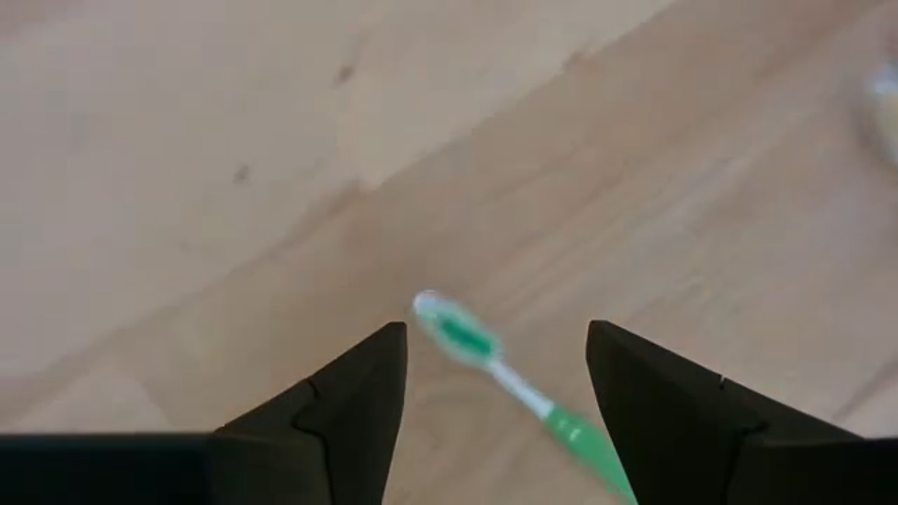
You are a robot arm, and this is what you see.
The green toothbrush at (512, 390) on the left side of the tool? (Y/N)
N

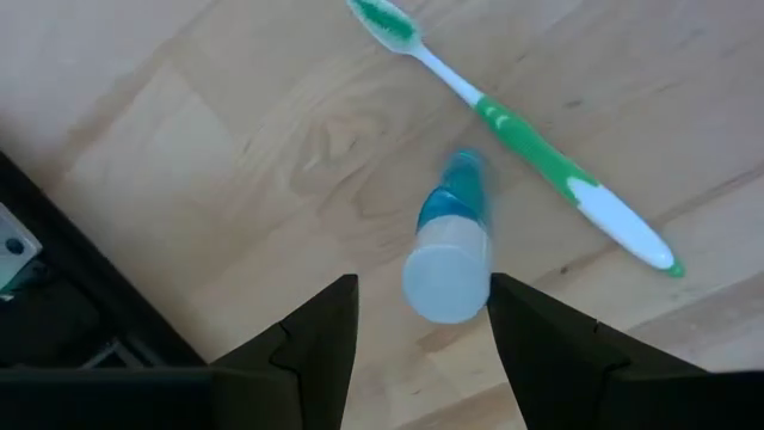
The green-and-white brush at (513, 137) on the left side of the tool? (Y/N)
N

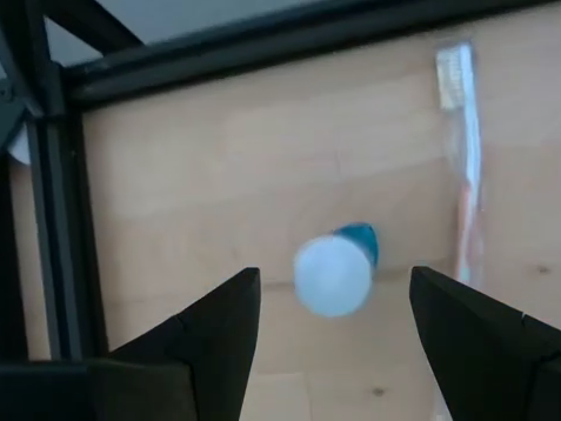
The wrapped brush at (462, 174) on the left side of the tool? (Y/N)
N

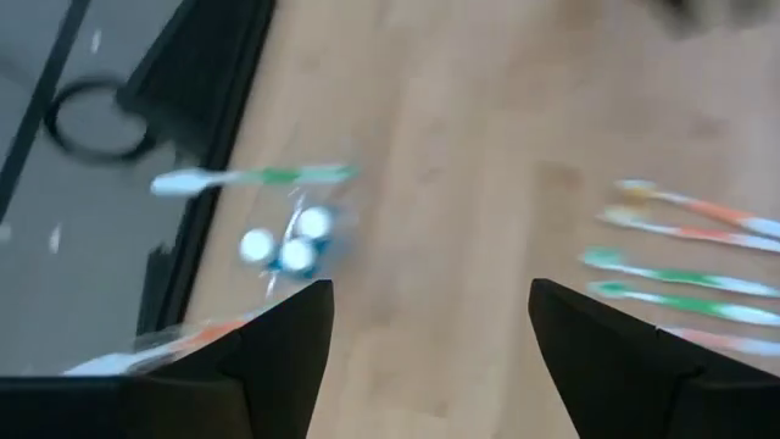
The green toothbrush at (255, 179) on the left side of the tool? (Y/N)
Y

